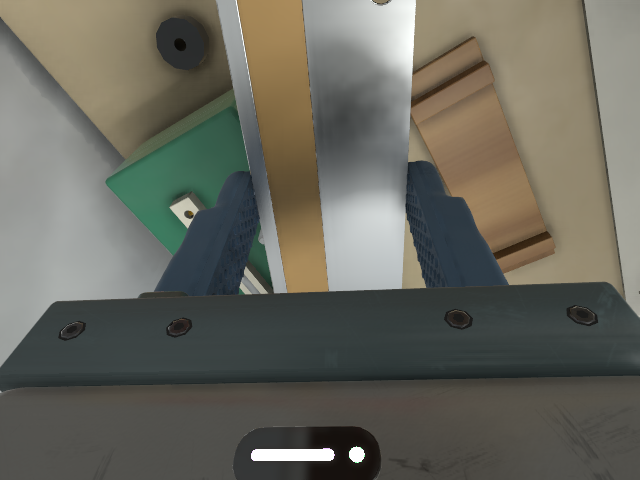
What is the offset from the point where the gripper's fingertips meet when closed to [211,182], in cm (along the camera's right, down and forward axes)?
(-6.4, -1.1, 5.9)

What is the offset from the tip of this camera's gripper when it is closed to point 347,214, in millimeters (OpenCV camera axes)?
(7, 11, -2)

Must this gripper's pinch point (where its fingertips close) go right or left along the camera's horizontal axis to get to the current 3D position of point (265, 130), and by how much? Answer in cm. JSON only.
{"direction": "left", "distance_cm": 2.3}

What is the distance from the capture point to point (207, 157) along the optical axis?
0.213m

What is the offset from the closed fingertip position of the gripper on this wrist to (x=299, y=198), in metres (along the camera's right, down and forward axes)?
(-0.012, 0.005, -0.006)

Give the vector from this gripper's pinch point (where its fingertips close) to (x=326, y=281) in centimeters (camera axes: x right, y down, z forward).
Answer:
(-0.1, 4.0, 1.9)

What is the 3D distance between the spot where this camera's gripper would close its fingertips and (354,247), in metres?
0.027

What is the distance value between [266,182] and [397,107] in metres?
0.055

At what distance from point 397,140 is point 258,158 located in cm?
5.1

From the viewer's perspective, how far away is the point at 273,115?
5.44 inches

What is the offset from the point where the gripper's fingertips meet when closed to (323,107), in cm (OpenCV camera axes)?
(-0.3, -2.4, -2.6)

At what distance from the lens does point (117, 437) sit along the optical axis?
0.057m

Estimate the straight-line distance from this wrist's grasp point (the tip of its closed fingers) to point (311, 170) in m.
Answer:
0.016

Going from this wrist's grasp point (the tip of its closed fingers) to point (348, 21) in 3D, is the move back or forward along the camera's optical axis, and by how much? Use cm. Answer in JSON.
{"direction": "back", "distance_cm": 4.1}

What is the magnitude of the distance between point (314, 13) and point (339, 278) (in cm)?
10.5

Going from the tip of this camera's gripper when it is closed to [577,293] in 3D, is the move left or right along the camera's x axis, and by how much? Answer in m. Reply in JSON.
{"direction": "right", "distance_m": 0.043}

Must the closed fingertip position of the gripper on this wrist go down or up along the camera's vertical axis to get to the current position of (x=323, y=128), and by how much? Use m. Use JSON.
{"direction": "up", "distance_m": 0.018}

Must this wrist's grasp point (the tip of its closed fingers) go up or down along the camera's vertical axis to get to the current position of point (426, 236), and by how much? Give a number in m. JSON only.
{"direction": "down", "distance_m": 0.020}

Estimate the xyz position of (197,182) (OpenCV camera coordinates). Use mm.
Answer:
(-68, -32, 222)

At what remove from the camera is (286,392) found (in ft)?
0.199
